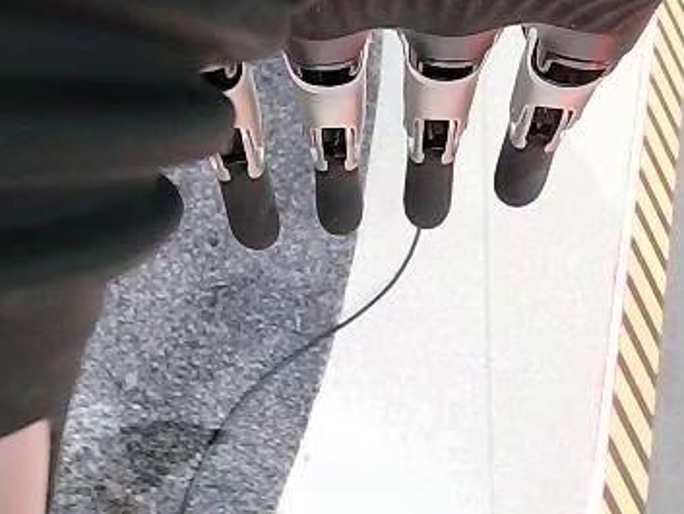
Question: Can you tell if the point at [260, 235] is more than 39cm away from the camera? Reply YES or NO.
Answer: NO

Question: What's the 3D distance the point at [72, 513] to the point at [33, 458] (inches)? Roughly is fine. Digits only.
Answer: 20

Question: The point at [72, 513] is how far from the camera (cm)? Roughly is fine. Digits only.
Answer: 51

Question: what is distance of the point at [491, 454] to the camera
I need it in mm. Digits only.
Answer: 732

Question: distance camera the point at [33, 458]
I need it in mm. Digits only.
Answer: 71

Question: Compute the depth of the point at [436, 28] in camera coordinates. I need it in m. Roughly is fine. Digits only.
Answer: 0.10

